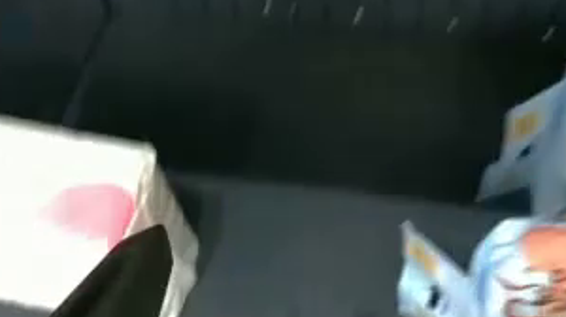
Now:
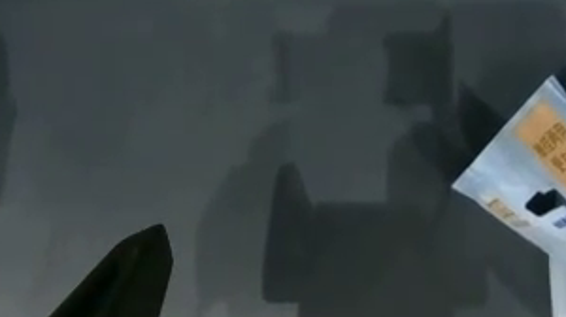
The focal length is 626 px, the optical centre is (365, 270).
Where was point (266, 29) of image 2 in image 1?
[365, 219]
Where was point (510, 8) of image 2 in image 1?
hidden
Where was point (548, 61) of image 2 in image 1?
hidden
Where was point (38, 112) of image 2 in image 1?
[231, 240]
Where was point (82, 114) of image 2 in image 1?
[255, 245]
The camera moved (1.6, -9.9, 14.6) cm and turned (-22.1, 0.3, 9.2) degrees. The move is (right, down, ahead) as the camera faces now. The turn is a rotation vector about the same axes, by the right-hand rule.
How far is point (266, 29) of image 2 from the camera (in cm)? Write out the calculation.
Same point in image 1: (365, 219)
Lens distortion: small
Corrected for the turn = (365, 219) rotated by (22.1, -0.3, -9.2) degrees = (331, -43)
Shift in y = -43 - 29 = -72 px
Pixels from centre = -43 - 270 = -313 px
Depth = (focal length · move down - pixels from centre · move ahead) / shift = (626 · (-9.9) - (-313) · 14.6) / (-72) = (-6197.4 - (-4569.8)) / (-72) = -1627.6 / (-72) = 22.6 cm
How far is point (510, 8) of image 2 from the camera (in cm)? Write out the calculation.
Same point in image 1: hidden, so can't triangulate
Estimated depth ≈ 22.1 cm
